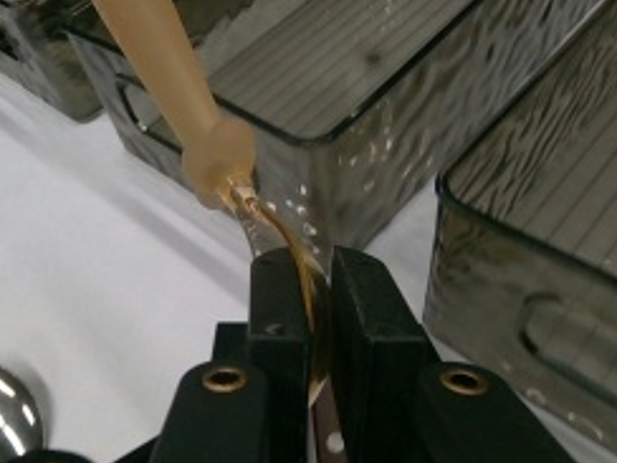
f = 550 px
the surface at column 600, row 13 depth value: 20 centimeters
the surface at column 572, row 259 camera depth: 14 centimeters
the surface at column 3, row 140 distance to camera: 31 centimeters
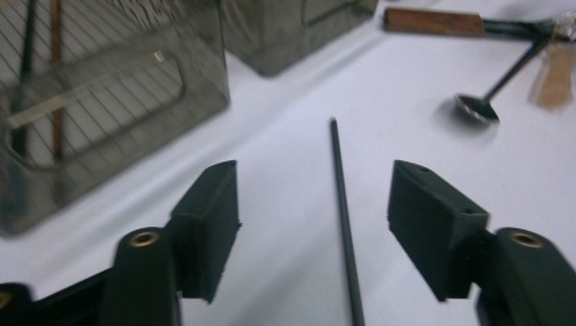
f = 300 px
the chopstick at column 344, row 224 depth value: 17 centimeters
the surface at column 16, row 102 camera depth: 11 centimeters
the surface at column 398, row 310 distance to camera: 15 centimeters
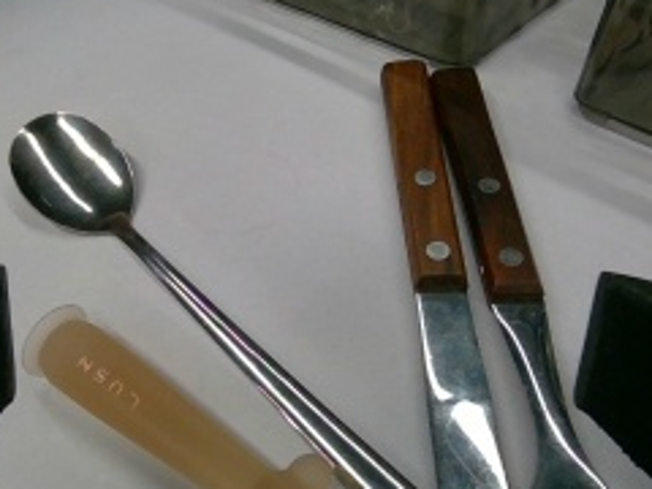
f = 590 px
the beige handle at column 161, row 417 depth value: 13 centimeters
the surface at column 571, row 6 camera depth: 25 centimeters
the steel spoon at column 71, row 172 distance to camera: 18 centimeters
